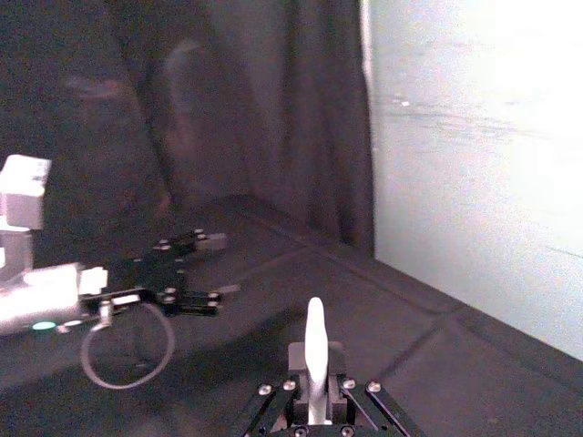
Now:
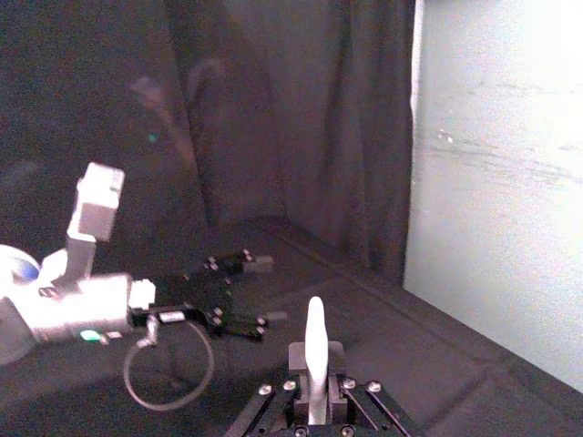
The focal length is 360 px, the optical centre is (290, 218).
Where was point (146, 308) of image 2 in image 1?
[96, 293]
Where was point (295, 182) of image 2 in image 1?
[258, 159]
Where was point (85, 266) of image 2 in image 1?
[24, 258]
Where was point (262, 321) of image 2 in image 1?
[215, 295]
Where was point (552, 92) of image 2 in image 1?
[495, 48]
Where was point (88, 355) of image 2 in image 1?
[55, 347]
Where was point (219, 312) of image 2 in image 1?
[172, 291]
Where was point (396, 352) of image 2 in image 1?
[355, 313]
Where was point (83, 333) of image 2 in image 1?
[36, 324]
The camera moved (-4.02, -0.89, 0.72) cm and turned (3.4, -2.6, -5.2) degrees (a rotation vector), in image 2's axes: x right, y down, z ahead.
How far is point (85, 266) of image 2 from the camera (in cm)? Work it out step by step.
In image 1: (24, 258)
Lens distortion: small
Without the rotation = (24, 258) rotated by (-3.4, 2.6, 5.2) degrees = (44, 255)
Shift in x = 44 - 85 = -41 px
Pixels from centre = 44 - 290 = -246 px
Depth = (focal length * move right - pixels from centre * move ahead) / shift = (360 * (-4.02) - (-246) * 0.72) / (-41) = (-1447.2 - (-177.12)) / (-41) = -1270.08 / (-41) = 31.0 cm
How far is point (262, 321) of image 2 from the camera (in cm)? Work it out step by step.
In image 1: (215, 295)
Lens distortion: small
Without the rotation = (215, 295) rotated by (-3.4, 2.6, 5.2) degrees = (223, 310)
Shift in x = 223 - 262 = -39 px
Pixels from centre = 223 - 290 = -67 px
Depth = (focal length * move right - pixels from centre * move ahead) / shift = (360 * (-4.02) - (-67) * 0.72) / (-39) = (-1447.2 - (-48.24)) / (-39) = -1398.96 / (-39) = 35.9 cm
